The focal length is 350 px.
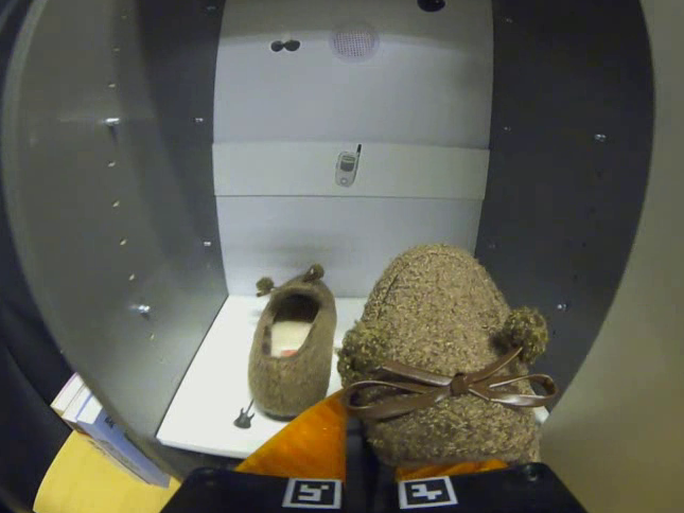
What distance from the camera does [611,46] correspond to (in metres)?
0.142

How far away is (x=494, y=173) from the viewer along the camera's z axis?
0.378 meters

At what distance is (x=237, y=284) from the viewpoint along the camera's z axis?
1.561 feet

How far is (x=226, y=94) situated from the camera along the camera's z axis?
36.7 cm

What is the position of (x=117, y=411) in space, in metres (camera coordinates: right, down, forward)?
(-0.169, 0.132, 0.192)

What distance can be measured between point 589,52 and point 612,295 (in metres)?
0.212

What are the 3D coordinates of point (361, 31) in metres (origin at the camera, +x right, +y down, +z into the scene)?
(0.015, -0.307, 0.332)

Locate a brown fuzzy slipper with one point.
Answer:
[442,346]

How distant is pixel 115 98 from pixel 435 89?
34.5cm

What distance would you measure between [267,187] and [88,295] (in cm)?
27.6

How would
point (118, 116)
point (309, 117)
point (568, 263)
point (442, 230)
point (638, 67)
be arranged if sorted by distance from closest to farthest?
point (638, 67), point (118, 116), point (568, 263), point (309, 117), point (442, 230)

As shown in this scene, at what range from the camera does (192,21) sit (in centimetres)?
25.5

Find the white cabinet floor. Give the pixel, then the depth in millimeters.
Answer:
(206, 399), 281 millimeters

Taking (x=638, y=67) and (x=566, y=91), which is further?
(x=566, y=91)

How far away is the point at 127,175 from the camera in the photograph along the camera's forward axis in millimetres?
226

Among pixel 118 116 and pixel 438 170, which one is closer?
pixel 118 116

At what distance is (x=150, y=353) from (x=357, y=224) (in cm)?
29.6

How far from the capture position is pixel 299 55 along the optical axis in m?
0.347

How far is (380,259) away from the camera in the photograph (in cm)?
45.9
